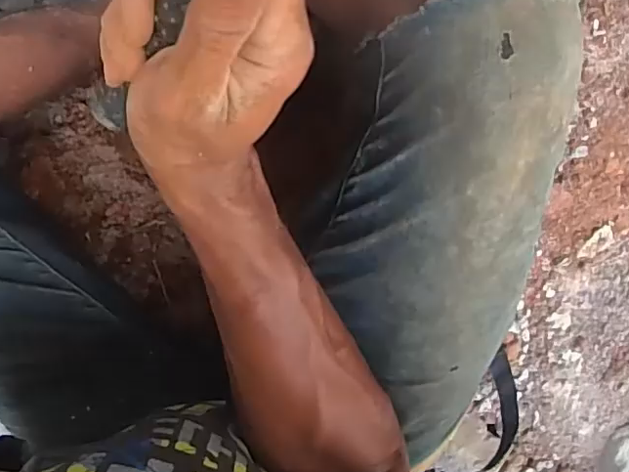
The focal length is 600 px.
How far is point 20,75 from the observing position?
41.4 centimetres

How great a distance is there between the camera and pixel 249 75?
0.644 feet

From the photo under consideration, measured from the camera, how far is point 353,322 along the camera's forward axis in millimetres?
349

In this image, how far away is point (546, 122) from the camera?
25.3 cm

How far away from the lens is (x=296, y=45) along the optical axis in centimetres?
19.5

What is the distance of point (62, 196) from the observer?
1.825ft

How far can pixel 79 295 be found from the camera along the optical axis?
1.342ft

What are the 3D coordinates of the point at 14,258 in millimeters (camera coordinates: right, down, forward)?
(-207, 19, 383)

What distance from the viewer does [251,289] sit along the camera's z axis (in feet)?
0.91

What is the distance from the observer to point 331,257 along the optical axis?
34.6 cm

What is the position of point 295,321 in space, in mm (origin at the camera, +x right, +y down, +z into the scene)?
(-8, 41, 292)
